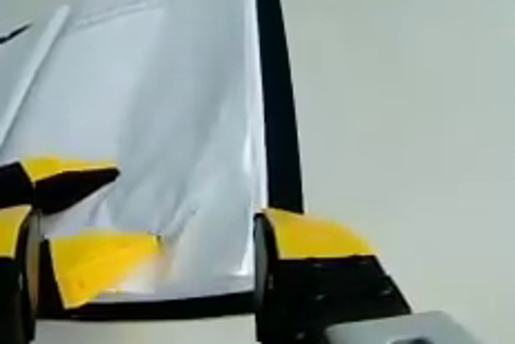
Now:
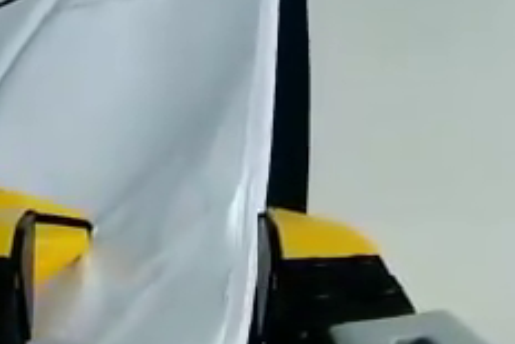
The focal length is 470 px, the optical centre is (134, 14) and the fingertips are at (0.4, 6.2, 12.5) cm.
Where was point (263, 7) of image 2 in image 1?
[242, 13]
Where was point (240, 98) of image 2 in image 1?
[233, 98]
